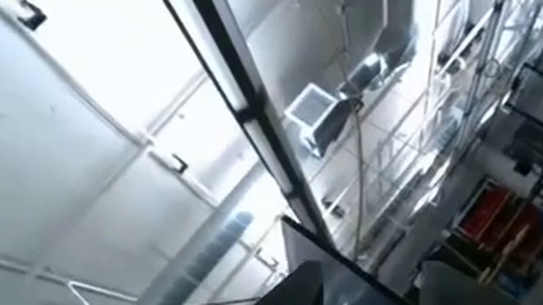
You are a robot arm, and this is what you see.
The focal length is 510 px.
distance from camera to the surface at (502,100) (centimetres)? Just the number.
525.3
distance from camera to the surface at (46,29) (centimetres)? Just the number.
228.3
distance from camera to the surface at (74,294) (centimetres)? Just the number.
345.8
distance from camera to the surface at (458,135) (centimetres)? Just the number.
546.8
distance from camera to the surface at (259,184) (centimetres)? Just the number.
394.3
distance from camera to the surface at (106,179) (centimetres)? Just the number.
304.3
